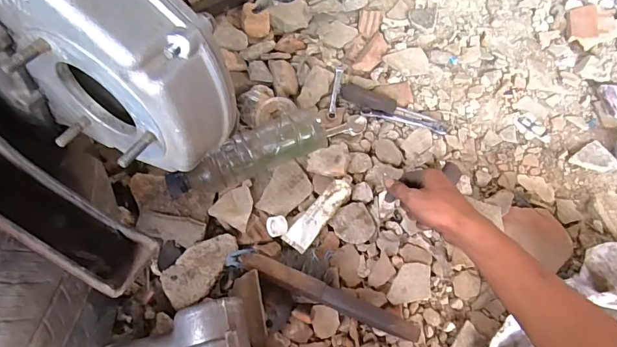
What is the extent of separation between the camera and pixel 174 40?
0.815ft

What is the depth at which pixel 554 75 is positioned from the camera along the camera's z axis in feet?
2.103

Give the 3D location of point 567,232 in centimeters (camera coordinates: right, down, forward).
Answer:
(37.5, 8.6, 53.9)

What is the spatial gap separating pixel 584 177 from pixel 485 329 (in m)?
0.283

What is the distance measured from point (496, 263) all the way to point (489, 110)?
1.068 feet

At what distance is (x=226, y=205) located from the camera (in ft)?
1.812

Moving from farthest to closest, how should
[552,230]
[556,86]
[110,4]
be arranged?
[556,86]
[552,230]
[110,4]

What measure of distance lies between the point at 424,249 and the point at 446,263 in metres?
0.036

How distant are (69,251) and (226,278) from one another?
0.646 ft

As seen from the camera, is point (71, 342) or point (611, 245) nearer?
point (71, 342)

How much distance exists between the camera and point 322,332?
1.648 ft

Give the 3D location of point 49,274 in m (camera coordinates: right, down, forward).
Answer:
(-0.248, 0.097, 0.395)

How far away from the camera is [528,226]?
1.753 feet

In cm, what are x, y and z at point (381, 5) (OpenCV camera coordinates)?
(13.7, -31.2, 71.6)

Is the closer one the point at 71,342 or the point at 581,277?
the point at 71,342

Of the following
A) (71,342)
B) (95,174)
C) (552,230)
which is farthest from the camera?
(552,230)

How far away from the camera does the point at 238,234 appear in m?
0.552

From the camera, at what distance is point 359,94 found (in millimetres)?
613

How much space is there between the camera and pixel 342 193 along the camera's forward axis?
21.43 inches

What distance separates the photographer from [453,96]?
64.6 centimetres

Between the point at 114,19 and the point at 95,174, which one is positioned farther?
the point at 95,174

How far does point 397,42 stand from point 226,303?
0.513 metres

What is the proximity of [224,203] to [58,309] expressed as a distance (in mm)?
220
